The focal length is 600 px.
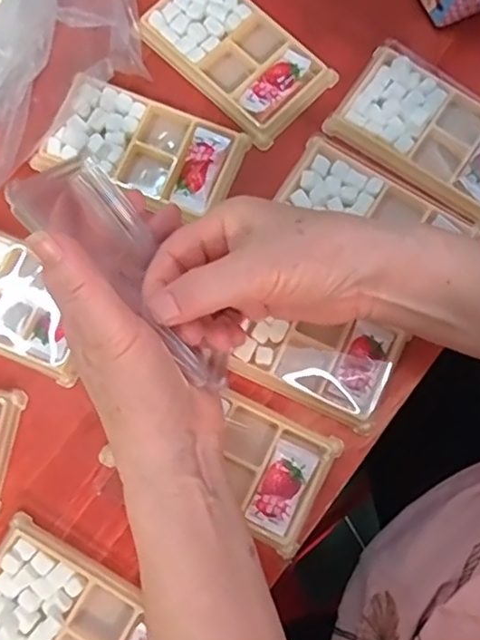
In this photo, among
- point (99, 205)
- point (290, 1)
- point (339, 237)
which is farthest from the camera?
point (290, 1)

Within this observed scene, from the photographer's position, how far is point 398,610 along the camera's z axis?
0.377 meters

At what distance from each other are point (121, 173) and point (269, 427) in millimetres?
205

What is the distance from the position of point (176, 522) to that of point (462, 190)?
297 millimetres

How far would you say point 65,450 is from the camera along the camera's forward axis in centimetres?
40.1

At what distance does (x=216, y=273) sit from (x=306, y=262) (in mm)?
44

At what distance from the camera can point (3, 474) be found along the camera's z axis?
38.7cm

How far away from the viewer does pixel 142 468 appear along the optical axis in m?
0.279

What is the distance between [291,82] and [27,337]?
0.257m

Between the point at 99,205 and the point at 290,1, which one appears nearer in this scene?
the point at 99,205

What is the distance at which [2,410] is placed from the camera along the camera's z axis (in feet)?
1.276

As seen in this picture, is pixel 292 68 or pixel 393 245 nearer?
pixel 393 245

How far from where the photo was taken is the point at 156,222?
35.4 centimetres

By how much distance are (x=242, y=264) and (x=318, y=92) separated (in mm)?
217

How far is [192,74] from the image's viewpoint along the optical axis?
1.450ft

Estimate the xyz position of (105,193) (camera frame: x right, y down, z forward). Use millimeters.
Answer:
(-77, -72, 345)

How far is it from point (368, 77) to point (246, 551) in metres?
0.336

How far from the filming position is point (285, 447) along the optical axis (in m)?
0.385

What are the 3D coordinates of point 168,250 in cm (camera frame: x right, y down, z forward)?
(-3.8, -3.6, 31.6)

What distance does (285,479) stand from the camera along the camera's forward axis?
0.377 metres

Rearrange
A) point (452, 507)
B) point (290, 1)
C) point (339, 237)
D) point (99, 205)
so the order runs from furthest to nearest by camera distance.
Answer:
point (290, 1), point (452, 507), point (99, 205), point (339, 237)

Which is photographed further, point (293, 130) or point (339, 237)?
point (293, 130)

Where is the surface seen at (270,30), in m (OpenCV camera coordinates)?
(0.022, -0.213, 0.448)
